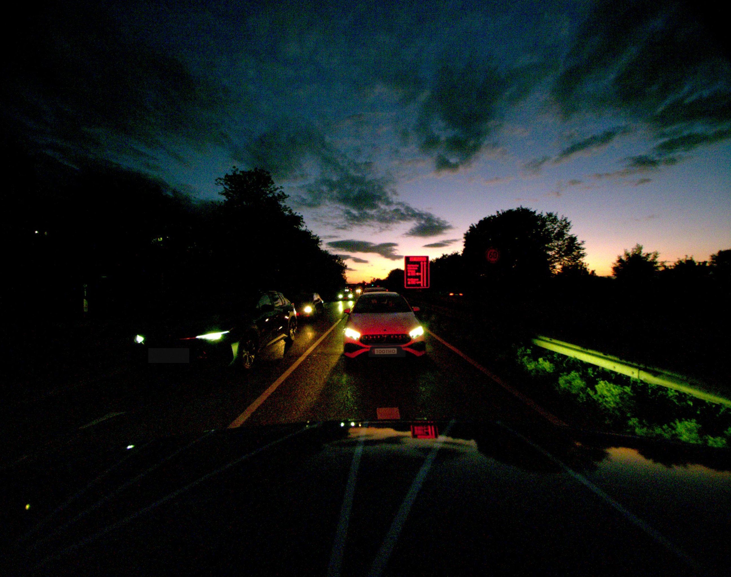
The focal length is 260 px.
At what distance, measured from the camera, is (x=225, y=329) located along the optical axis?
4.72 m

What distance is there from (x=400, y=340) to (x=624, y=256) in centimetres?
4002

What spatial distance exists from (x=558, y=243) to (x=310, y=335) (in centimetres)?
2984

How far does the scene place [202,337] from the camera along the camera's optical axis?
14.3ft

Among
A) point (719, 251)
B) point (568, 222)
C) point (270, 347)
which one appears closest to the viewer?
point (270, 347)

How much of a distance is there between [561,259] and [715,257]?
217 ft

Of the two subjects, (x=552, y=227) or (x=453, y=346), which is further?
(x=552, y=227)

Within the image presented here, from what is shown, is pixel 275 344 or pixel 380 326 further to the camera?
pixel 275 344

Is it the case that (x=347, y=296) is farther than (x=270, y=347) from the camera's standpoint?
Yes

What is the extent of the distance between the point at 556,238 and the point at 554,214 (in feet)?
13.1

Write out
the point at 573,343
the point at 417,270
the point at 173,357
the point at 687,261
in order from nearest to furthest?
the point at 173,357
the point at 573,343
the point at 417,270
the point at 687,261

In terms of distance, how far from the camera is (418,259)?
26.2 metres

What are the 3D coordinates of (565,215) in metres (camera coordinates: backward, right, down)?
(-28.67, 22.17, -8.53)

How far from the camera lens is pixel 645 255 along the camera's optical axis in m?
27.5

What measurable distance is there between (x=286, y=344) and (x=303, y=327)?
14.2 ft

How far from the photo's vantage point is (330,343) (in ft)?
26.3

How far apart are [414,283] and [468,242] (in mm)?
17990

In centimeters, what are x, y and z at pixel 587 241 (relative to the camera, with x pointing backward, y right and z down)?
(-2769, 2377, -541)

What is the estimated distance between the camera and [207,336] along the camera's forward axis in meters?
4.44

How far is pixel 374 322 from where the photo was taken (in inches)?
227

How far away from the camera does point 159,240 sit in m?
36.3

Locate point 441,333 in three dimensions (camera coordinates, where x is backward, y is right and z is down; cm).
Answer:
(-910, 263, 150)

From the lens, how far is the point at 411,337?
5073mm
